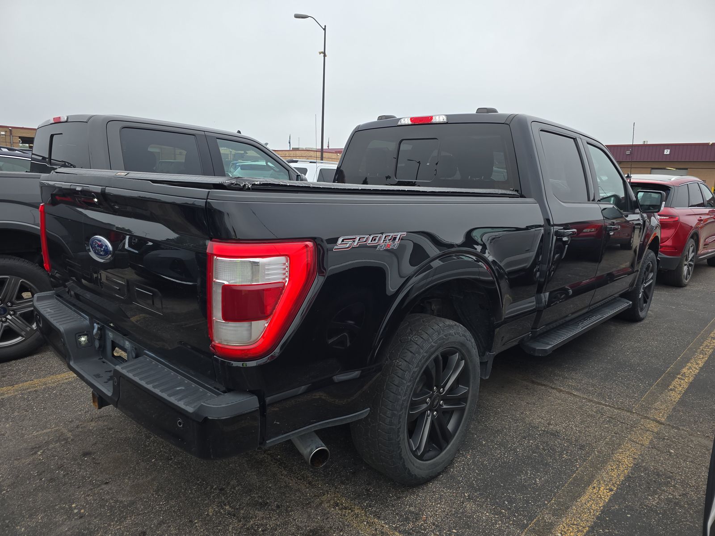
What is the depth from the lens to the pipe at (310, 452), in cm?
191.6
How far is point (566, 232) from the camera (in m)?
3.028
